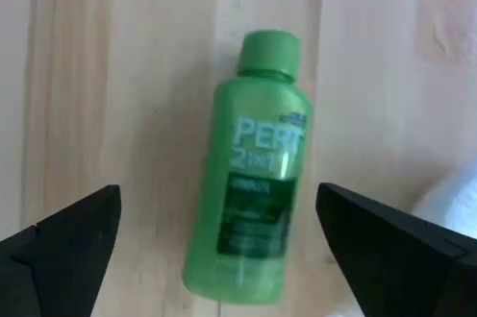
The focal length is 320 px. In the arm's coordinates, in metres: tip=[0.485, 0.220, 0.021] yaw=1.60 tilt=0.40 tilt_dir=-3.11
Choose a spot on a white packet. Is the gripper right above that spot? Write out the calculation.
White packet: at (467, 193)
Where the gripper would land: (227, 203)
Offset right in the image ≈ 0.083 m
Offset up in the image ≈ 0.004 m
Image right, in the arm's axes = (cos(yaw), sin(yaw)) = (cos(1.60), sin(1.60)) = (-0.029, 1.000)
Image up, in the arm's axes = (-sin(yaw), cos(yaw)) = (-1.000, -0.029)
Move = offset right · image right + offset up · image up = 0.083 · (-0.029, 1.000) + 0.004 · (-1.000, -0.029) = (-0.006, 0.083) m
Target = tip + move = (0.485, 0.220) + (-0.006, 0.083) = (0.479, 0.303) m
Length of the move = √((-0.006)² + 0.083²) = 0.083 m
Lined up (within 0.02 m)? 0.083 ≥ 0.02, so no
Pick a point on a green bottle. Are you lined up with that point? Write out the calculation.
Green bottle: at (254, 165)
Where the gripper would land: (227, 203)
Offset right in the image ≈ 0.009 m
Offset up in the image ≈ 0.013 m
Image right, in the arm's axes = (cos(yaw), sin(yaw)) = (cos(1.60), sin(1.60)) = (-0.029, 1.000)
Image up, in the arm's axes = (-sin(yaw), cos(yaw)) = (-1.000, -0.029)
Move = offset right · image right + offset up · image up = 0.009 · (-0.029, 1.000) + 0.013 · (-1.000, -0.029) = (-0.013, 0.009) m
Target = tip + move = (0.485, 0.220) + (-0.013, 0.009) = (0.472, 0.229) m
Length of the move = √((-0.013)² + 0.009²) = 0.016 m
Lined up (within 0.02 m)? 0.016 < 0.02, so yes
